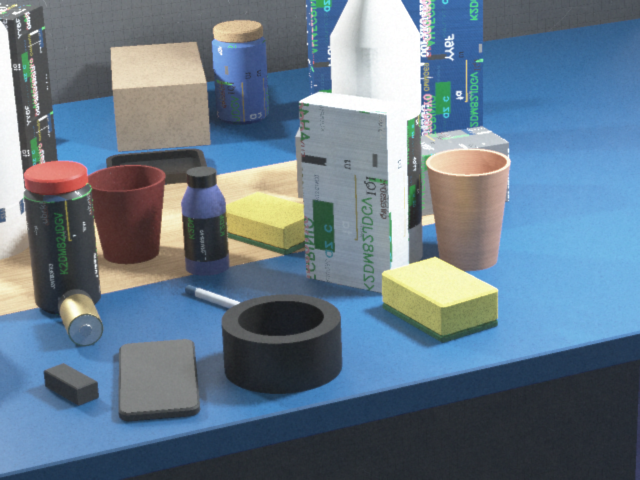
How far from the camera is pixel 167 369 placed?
1.455m

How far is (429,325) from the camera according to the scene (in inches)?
59.67

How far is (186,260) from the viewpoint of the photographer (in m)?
1.682

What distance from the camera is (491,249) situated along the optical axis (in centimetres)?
165.8

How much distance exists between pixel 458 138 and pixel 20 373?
600 millimetres

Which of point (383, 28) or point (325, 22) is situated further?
point (325, 22)

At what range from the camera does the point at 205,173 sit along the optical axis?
5.418 ft

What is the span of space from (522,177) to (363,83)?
0.380m

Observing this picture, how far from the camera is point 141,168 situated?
1.741 meters

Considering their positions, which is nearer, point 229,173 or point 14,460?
point 14,460

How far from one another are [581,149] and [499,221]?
1.275 ft

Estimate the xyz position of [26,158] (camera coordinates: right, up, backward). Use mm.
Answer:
(-335, 93, -1884)

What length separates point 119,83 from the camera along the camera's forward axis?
2051 mm

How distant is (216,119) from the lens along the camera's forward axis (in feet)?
7.131

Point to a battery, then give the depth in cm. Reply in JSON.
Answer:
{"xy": [80, 317], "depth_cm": 151.4}

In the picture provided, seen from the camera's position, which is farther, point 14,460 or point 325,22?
point 325,22

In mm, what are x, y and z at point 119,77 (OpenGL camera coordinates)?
(-252, 204, -2077)

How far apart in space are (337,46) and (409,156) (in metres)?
0.132
